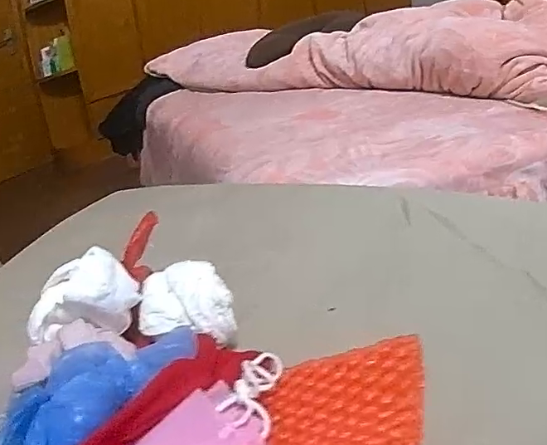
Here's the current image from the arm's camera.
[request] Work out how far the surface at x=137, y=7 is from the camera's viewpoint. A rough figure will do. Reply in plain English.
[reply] The surface at x=137, y=7 lies at roughly 112 inches from the camera.
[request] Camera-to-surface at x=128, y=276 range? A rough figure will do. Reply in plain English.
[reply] Judging by eye, the surface at x=128, y=276 is 11 inches from the camera.
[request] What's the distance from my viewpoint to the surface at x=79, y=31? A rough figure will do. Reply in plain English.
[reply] The distance between the lens and the surface at x=79, y=31 is 109 inches.
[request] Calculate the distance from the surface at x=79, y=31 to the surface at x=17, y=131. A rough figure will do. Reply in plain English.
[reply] Taking depth into account, the surface at x=79, y=31 and the surface at x=17, y=131 are 37 inches apart.
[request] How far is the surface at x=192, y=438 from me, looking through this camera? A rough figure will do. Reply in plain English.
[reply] Relative to the camera, the surface at x=192, y=438 sits at a depth of 7 inches.
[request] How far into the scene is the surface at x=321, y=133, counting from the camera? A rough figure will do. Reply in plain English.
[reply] Looking through the camera, the surface at x=321, y=133 is about 33 inches away.
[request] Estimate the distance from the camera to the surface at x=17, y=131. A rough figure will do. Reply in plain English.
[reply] From the viewpoint of this photo, the surface at x=17, y=131 is 128 inches away.
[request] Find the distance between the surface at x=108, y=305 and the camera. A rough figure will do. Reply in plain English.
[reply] In this image, the depth of the surface at x=108, y=305 is roughly 10 inches.
